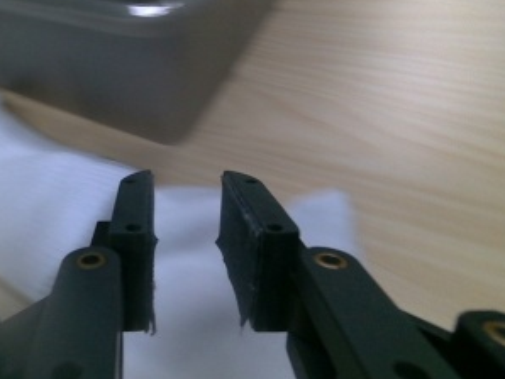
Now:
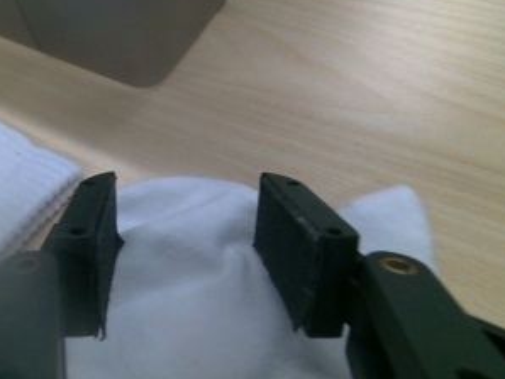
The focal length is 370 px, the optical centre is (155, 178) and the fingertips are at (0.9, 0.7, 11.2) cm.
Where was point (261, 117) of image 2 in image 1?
[266, 164]
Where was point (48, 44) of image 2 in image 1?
[95, 114]
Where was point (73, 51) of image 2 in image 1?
[115, 119]
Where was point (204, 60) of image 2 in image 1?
[218, 120]
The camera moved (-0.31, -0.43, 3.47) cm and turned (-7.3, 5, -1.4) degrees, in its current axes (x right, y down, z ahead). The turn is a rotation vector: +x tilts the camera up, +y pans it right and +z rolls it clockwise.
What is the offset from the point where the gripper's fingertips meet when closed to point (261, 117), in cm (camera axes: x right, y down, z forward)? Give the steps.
In image 1: (266, 164)
Lens distortion: small
Corrected for the turn = (266, 164) rotated by (7.3, -5, 1.4) degrees = (234, 119)
Disparity in x = 234 − 261 = -27 px
Pixels from centre = 234 − 155 = 79 px
Depth = (focal length × move right − pixels from centre × move ahead) / disparity = (370 × (-0.31) − 79 × 3.47) / (-27) = (-114.7 − 274.13) / (-27) = -388.83 / (-27) = 14.4 cm
Right of the camera = (x − centre x) × depth / focal length = (261 − 155) × 14.4 / 370 = 4.1 cm
Down from the camera = (y − centre y) × depth / focal length = (117 − 178) × 14.4 / 370 = -2.4 cm
Offset = (right, down, depth) − fingertips = (4.1, -2.4, 14.4) − (0.9, 0.7, 11.2) = (3.2, -3.1, 3.2) cm
Between the fingers? no
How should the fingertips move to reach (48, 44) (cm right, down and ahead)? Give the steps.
In image 1: (95, 114)
Lens distortion: small
Corrected for the turn = (95, 114) rotated by (7.3, -5, 1.4) degrees = (61, 60)
Disparity in y = 60 − 44 = 16 px
Pixels from centre = 60 − 178 = -118 px
Depth = (focal length × move down − pixels from centre × move ahead) / disparity = (370 × (-0.43) − (-118) × 3.47) / 16 = (-159.1 − (-409.46)) / 16 = 250.36 / 16 = 15.6 cm
Right of the camera = (x − centre x) × depth / focal length = (48 − 155) × 15.6 / 370 = -4.5 cm
Down from the camera = (y − centre y) × depth / focal length = (44 − 178) × 15.6 / 370 = -5.6 cm
Offset = (right, down, depth) − fingertips = (-4.5, -5.6, 15.6) − (0.9, 0.7, 11.2) = (-5.4, -6.3, 4.4) cm
Between the fingers? no
